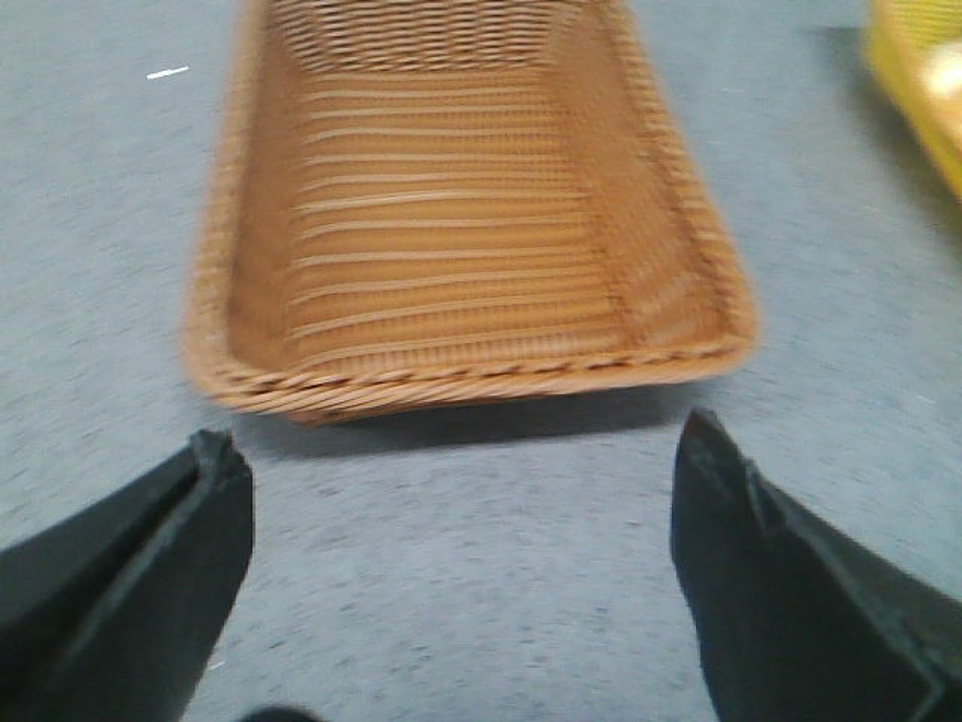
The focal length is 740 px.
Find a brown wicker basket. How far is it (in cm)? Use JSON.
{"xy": [459, 214], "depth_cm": 42.8}
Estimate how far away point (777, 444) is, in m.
0.359
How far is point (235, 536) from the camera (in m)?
0.103
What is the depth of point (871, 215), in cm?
47.4
